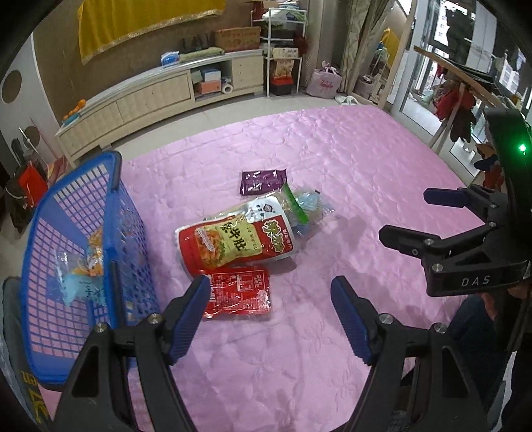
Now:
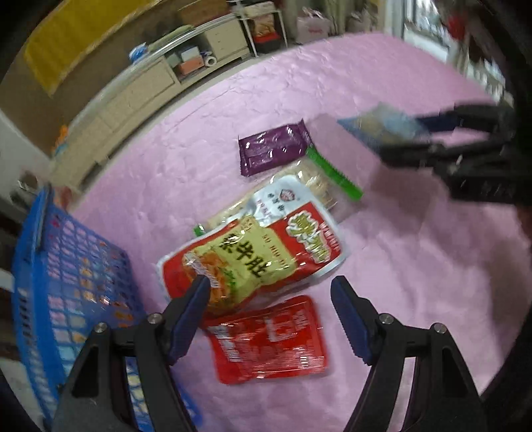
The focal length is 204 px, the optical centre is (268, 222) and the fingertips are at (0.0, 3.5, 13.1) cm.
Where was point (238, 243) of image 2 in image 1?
[232, 228]
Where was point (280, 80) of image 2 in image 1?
[280, 135]
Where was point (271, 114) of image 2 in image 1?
[266, 159]
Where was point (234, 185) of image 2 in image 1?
[233, 199]
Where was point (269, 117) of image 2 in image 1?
[265, 161]
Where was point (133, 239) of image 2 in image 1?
[151, 215]
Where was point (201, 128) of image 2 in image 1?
[218, 155]
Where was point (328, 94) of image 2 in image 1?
[308, 154]
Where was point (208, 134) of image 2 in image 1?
[222, 161]
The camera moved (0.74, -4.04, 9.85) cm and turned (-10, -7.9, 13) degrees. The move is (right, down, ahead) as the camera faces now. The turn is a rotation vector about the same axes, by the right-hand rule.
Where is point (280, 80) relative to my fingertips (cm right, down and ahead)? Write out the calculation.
Match in image 1: (280, 135)
Lens distortion: too large to triangulate
Depth ≈ 20.7 cm
Right of the camera ≈ 1.5 cm
Down from the camera ≈ -17.5 cm
From the fingertips = (right, down, depth) - fingertips = (1.5, -17.5, 20.7) - (0.0, 3.5, 13.1) = (1.5, -21.0, 7.6) cm
Would closing now pinch that exact spot? no
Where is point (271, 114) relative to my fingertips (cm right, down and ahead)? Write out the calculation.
Match in image 1: (266, 159)
Lens distortion: too large to triangulate
Depth ≈ 18.7 cm
Right of the camera ≈ 0.2 cm
Down from the camera ≈ -11.0 cm
From the fingertips = (right, down, depth) - fingertips = (0.2, -11.0, 18.7) - (0.0, 3.5, 13.1) = (0.2, -14.5, 5.6) cm
Would closing now pinch that exact spot? no
